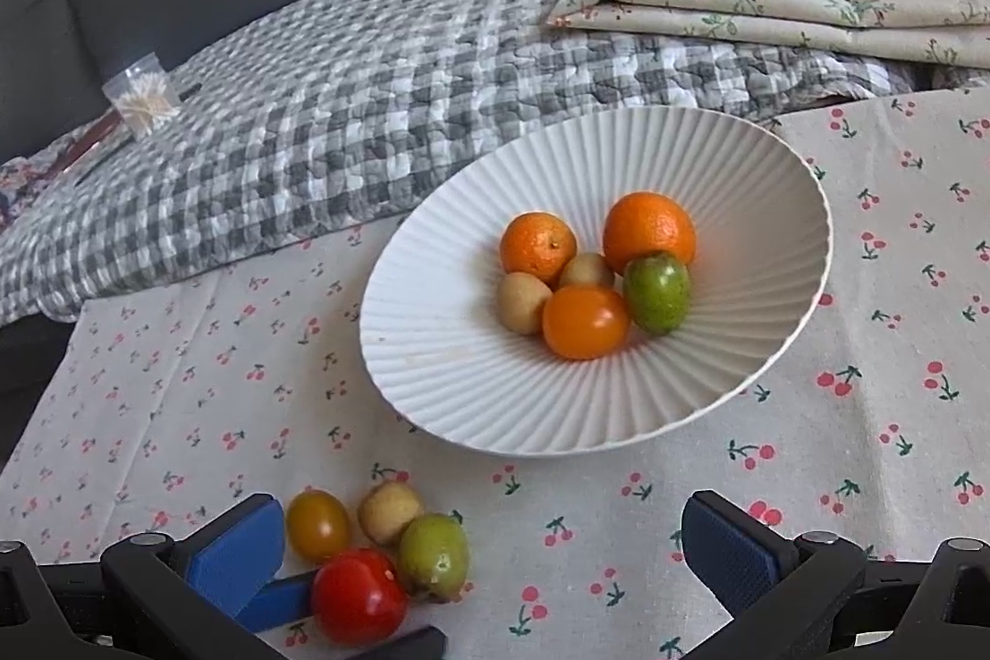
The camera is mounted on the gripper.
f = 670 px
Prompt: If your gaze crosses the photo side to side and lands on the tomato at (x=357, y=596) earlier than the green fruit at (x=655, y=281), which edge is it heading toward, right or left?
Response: right

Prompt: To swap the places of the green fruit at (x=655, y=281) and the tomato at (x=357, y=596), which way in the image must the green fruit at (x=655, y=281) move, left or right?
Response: left

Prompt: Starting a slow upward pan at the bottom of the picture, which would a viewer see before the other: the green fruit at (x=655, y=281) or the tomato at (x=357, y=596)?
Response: the tomato

